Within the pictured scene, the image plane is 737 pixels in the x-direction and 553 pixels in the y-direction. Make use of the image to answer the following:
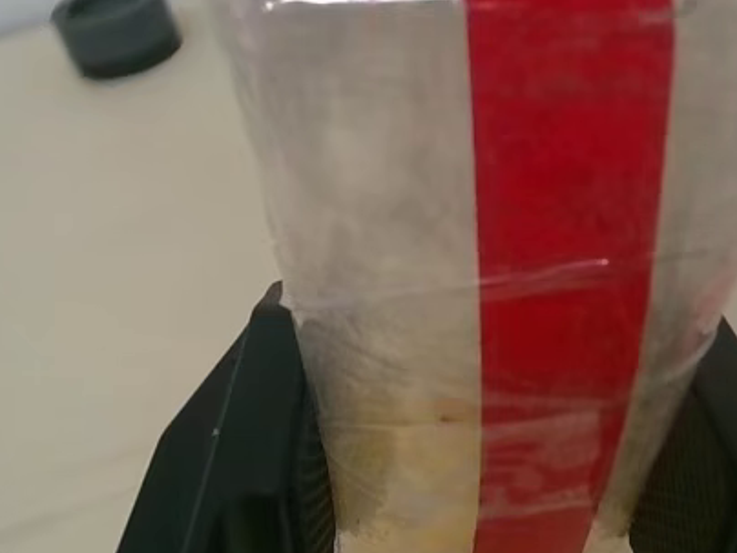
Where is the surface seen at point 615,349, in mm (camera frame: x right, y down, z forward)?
(21, 6, 60)

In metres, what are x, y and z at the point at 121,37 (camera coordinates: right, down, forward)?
(-0.135, -0.131, 0.392)

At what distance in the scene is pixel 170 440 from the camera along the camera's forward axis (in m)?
0.065

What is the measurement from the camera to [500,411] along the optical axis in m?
0.062

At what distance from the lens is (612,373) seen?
6.0cm

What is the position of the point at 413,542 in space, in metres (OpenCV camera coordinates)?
(0.005, 0.026, 0.073)

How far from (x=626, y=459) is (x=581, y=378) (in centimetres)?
1.2

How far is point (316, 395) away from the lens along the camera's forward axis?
71mm

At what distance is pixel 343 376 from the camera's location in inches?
2.65

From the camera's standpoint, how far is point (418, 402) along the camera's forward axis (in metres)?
0.064

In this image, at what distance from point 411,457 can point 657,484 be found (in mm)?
24

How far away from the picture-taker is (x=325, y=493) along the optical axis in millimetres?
71

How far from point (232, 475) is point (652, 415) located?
37 mm

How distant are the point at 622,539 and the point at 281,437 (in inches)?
1.52

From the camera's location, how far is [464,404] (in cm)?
6.2

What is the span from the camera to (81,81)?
42.6 cm
